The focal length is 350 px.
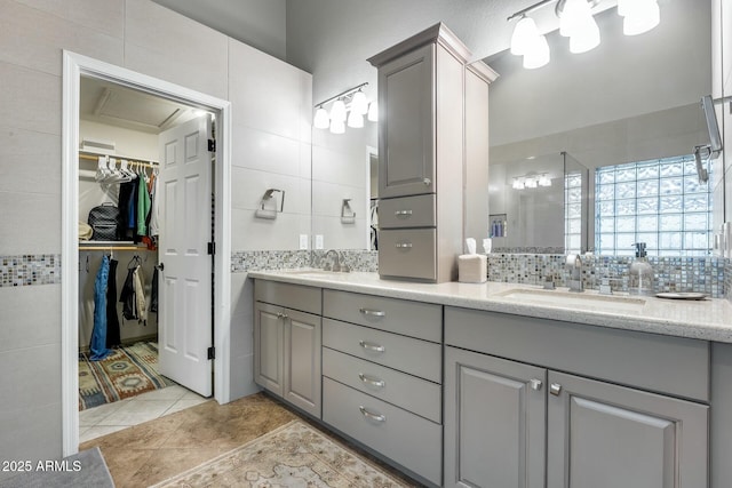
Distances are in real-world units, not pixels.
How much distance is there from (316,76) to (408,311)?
2.22 m

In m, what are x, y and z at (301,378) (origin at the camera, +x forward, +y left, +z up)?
(2.00, 0.37, -0.78)

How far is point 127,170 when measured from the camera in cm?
366

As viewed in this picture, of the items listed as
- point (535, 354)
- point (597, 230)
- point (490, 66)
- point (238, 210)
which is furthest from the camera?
point (238, 210)

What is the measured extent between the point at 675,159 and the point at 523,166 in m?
0.58

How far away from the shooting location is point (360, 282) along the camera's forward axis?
5.78 feet

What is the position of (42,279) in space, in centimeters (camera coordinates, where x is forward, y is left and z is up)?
(167, 155, -17)

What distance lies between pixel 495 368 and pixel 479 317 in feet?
0.59

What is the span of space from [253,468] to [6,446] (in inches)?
43.1

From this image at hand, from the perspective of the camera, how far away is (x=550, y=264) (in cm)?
164

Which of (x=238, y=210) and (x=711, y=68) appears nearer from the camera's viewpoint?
(x=711, y=68)

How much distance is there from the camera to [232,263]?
236 centimetres

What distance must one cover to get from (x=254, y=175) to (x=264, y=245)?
0.50m

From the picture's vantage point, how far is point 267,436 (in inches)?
75.6

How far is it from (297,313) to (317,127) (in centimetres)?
153

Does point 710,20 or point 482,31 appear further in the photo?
point 482,31

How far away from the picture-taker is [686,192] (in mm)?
1328

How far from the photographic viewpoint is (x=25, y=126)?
161 cm

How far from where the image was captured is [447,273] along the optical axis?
71.1 inches

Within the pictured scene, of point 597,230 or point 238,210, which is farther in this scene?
point 238,210

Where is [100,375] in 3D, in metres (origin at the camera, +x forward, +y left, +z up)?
(2.84, 2.17, -1.07)

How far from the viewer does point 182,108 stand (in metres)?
3.23

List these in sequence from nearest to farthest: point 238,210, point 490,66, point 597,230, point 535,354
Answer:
point 535,354 → point 597,230 → point 490,66 → point 238,210
